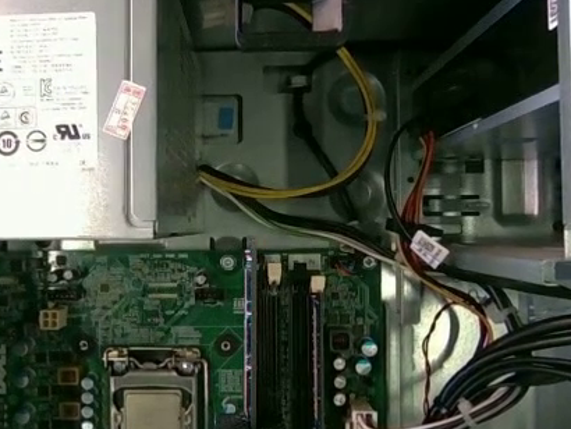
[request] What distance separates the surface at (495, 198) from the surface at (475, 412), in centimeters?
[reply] 12.1
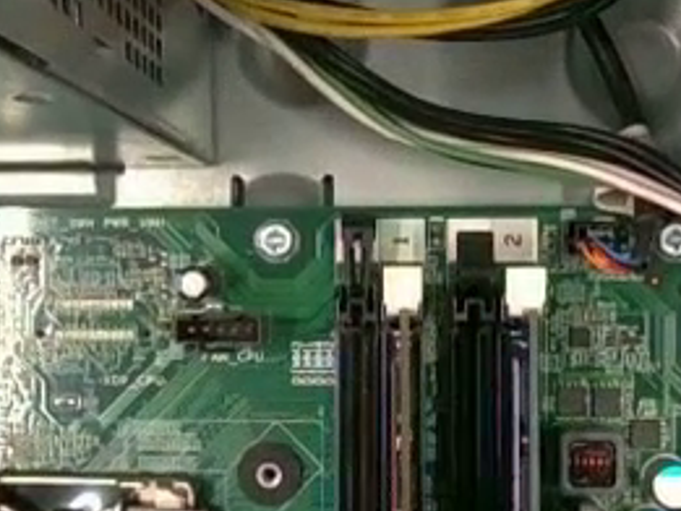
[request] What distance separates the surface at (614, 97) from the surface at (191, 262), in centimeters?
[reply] 8.4
